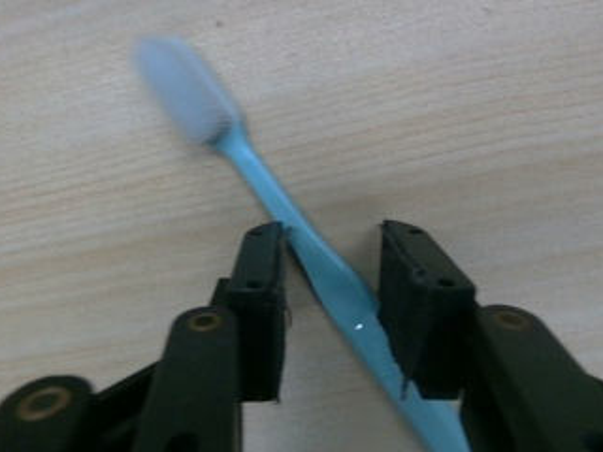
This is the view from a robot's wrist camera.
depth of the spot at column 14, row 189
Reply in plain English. Depth: 4.4 inches.
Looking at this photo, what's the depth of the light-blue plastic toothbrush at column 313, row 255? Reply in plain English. Estimated at 4.1 inches.
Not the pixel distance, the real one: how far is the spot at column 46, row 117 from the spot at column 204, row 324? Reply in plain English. 3.1 inches
